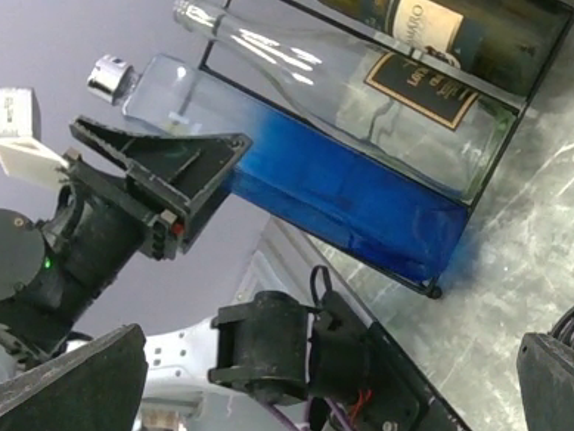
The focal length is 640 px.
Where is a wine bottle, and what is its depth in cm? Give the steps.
Position in the image: (375, 99)
Opposite edges: (176, 4), (494, 156)
Apparent size = √((494 − 176)² + (156 − 4)²) = 352 px
Real size ≈ 30.0 cm
Distance from the camera = focal length × real size / apparent size = 640 × 30.0 / 352 = 54.5 cm
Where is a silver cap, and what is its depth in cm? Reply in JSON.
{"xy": [114, 74], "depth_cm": 50.1}
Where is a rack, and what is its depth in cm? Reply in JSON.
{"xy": [518, 102], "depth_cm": 51.2}
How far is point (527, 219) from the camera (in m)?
0.50
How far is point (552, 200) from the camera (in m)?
0.49
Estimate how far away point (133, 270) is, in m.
0.81
